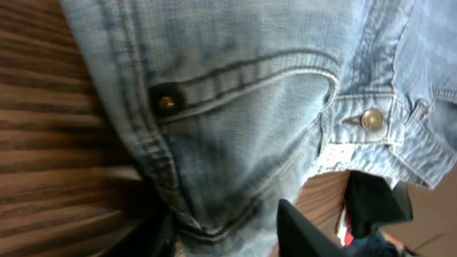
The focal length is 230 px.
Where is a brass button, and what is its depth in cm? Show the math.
Position in the image: (373, 116)
Edges: (361, 119), (383, 119)
Span in the image = 383 - 361 = 22 px
True span ≈ 1.7 cm
Depth = focal length * true span / span in the image = 230 * 1.7 / 22 = 17.8 cm
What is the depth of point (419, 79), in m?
0.191
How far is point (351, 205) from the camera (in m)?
0.327
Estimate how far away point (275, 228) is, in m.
0.103
